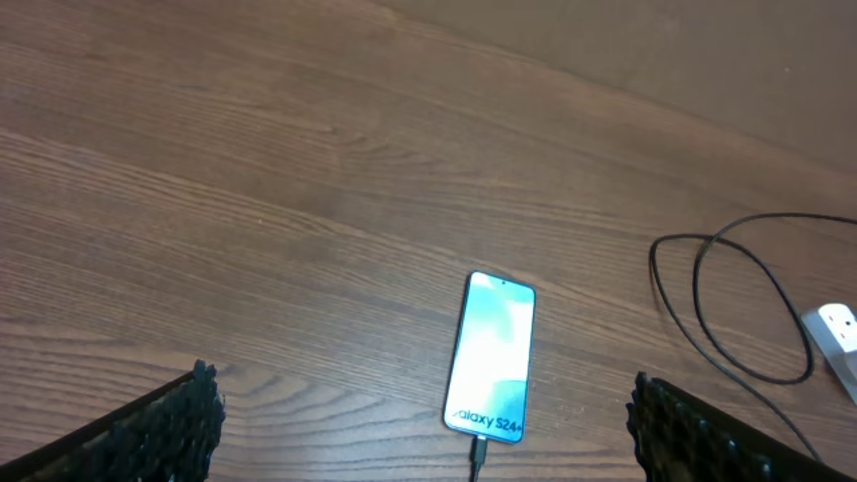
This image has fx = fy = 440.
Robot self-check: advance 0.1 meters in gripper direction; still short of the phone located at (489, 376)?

Yes.

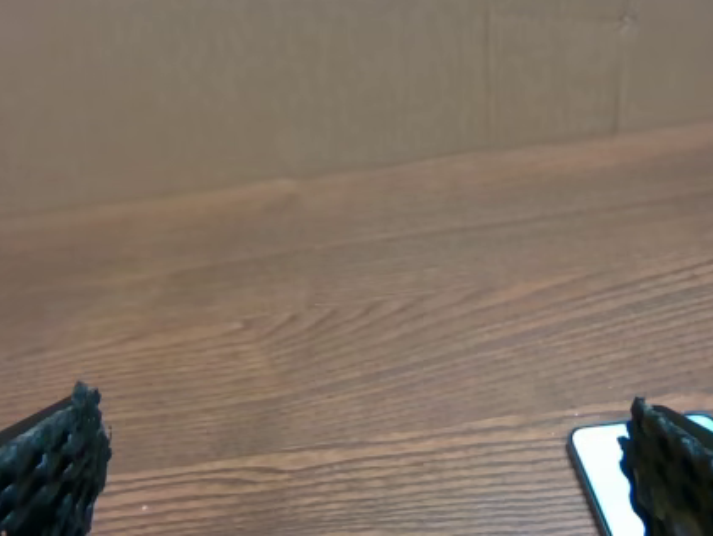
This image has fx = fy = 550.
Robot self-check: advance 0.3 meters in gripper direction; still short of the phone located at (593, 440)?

No.

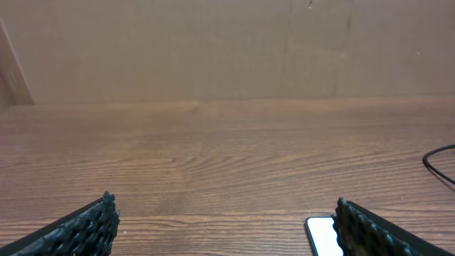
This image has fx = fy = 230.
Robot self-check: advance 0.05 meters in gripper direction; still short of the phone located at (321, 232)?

Yes.

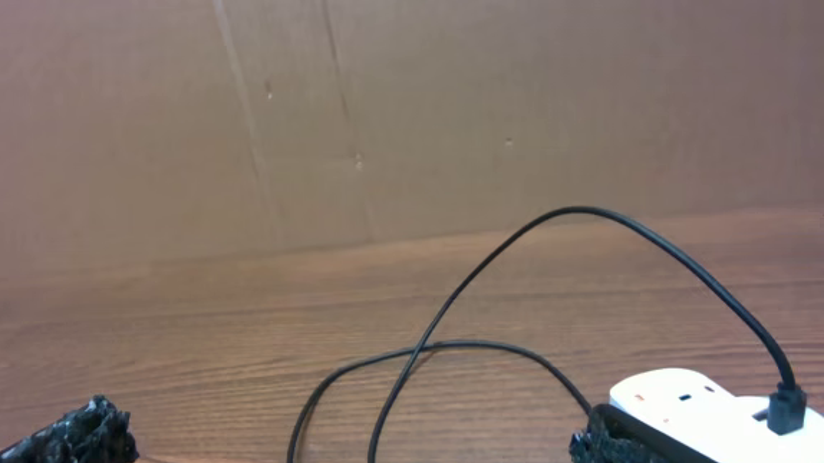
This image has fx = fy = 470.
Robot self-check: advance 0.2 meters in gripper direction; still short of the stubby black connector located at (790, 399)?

No.

